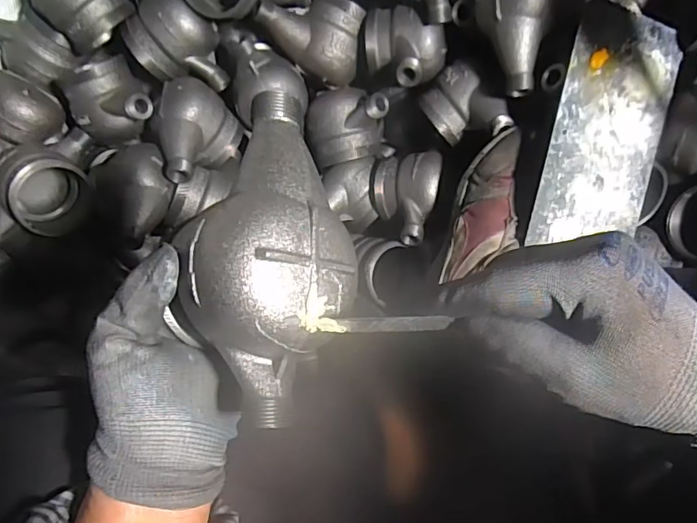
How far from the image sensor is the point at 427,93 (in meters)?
0.573

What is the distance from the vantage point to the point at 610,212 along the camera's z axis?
49.1 centimetres

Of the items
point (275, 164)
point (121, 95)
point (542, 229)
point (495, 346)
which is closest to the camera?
point (495, 346)

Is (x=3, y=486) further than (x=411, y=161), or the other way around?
(x=411, y=161)

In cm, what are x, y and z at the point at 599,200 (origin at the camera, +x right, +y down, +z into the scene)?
(23.3, -5.5, 48.8)

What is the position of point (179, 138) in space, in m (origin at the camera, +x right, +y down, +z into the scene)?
(-0.172, -0.125, 0.564)

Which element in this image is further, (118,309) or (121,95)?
(121,95)

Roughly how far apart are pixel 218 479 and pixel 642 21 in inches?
20.07

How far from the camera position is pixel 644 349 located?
19.1 centimetres

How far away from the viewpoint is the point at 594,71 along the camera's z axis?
0.473m

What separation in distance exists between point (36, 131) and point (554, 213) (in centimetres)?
52.3

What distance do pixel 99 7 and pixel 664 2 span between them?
54.0cm

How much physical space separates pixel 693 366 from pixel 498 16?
39.6 centimetres

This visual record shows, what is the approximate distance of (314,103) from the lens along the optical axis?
0.620 m

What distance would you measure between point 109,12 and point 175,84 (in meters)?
0.085

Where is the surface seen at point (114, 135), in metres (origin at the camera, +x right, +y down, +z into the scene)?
(-0.253, -0.134, 0.599)

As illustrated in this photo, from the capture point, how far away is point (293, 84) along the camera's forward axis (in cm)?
59.7

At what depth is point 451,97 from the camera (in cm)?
55.9

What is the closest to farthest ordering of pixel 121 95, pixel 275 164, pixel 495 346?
pixel 495 346, pixel 275 164, pixel 121 95

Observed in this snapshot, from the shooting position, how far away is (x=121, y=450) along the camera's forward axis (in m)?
0.243

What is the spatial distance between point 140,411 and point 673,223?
54.5cm

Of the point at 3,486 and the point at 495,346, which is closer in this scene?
the point at 495,346

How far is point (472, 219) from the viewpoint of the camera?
511 millimetres
